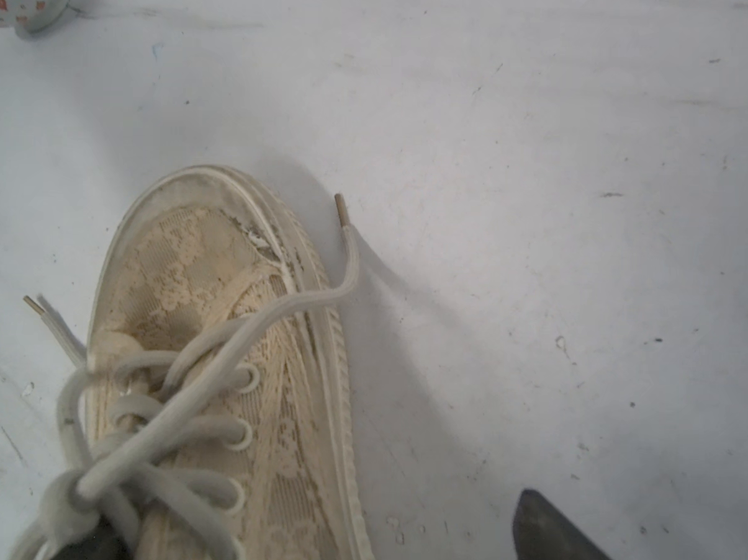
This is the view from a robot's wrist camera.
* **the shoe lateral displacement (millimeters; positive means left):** 17
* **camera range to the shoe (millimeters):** 97
